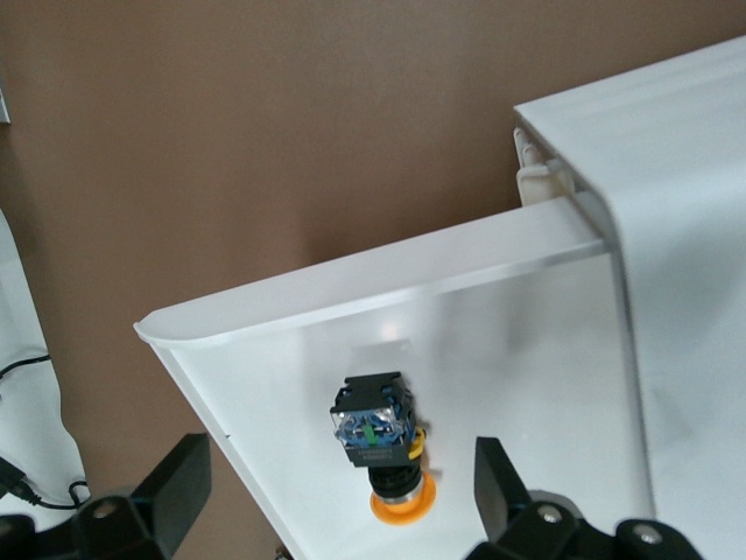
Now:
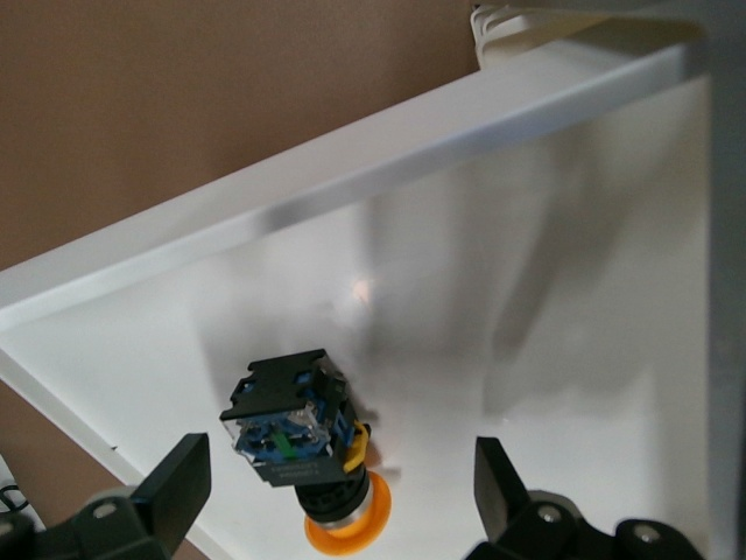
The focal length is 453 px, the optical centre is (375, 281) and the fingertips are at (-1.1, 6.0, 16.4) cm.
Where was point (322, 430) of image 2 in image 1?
[399, 425]
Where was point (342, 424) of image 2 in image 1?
[408, 426]
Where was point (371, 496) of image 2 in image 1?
[421, 485]
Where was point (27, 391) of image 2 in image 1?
[187, 393]
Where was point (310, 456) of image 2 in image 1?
[387, 444]
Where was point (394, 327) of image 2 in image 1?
[451, 361]
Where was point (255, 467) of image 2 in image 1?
[346, 449]
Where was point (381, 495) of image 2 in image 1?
[428, 486]
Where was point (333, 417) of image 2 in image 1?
[405, 418]
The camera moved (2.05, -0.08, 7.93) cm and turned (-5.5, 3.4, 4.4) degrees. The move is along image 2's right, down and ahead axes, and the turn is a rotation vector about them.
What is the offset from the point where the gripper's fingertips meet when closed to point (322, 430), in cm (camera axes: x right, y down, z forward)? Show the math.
Same point in image 1: (399, 425)
Lens distortion: small
With the camera's turn undone = (399, 425) rotated by (5.5, -3.4, -4.4) degrees = (381, 377)
Disparity in x = 381 - 322 = 59 px
Pixels from centre = 381 - 375 = 6 px
Depth = (focal length × move right - pixels from centre × move ahead) / disparity = (453 × 2.05 - 6 × 7.93) / 59 = (928.65 - 47.58) / 59 = 881.07 / 59 = 14.9 cm
Right of the camera = (x - centre x) × depth / focal length = (322 - 375) × 14.9 / 453 = -1.7 cm
Down from the camera = (y - centre y) × depth / focal length = (430 - 281) × 14.9 / 453 = 4.9 cm
Offset = (right, down, depth) - fingertips = (-1.7, 4.9, 14.9) - (-1.1, 6.0, 16.4) = (-0.6, -1.1, -1.5) cm
Between the fingers? maybe
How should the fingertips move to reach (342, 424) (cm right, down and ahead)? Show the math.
Same point in image 1: (408, 426)
Lens distortion: small
With the camera's turn undone = (408, 426) rotated by (5.5, -3.4, -4.4) degrees = (390, 377)
Disparity in x = 390 - 342 = 48 px
Pixels from centre = 390 - 375 = 15 px
Depth = (focal length × move right - pixels from centre × move ahead) / disparity = (453 × 2.05 - 15 × 7.93) / 48 = (928.65 - 118.95) / 48 = 809.7 / 48 = 16.9 cm
Right of the camera = (x - centre x) × depth / focal length = (342 - 375) × 16.9 / 453 = -1.2 cm
Down from the camera = (y - centre y) × depth / focal length = (424 - 281) × 16.9 / 453 = 5.3 cm
Offset = (right, down, depth) - fingertips = (-1.2, 5.3, 16.9) - (-1.1, 6.0, 16.4) = (-0.1, -0.7, 0.5) cm
Between the fingers? maybe
